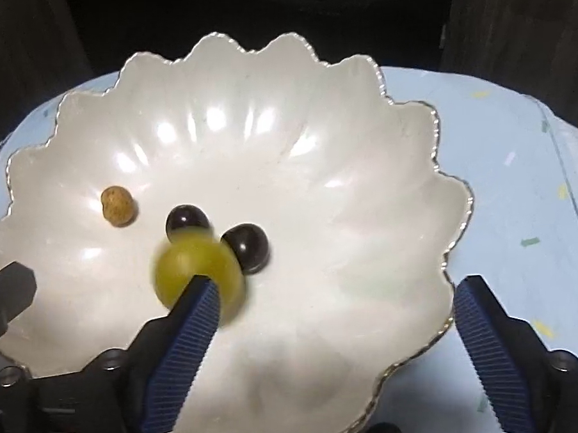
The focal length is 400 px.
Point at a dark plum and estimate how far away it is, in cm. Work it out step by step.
Position in the image: (246, 244)
Opposite edges: (236, 225), (264, 268)
Span in pixels = √((264 - 236)² + (268 - 225)²) = 51 px
Real span ≈ 2.9 cm
Depth = focal length × real span / span in pixels = 400 × 2.9 / 51 = 22.7 cm
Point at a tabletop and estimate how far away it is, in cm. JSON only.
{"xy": [523, 192], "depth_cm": 26.5}
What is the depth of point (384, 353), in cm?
15.8
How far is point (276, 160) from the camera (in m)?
0.28
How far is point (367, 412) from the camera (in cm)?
12.5
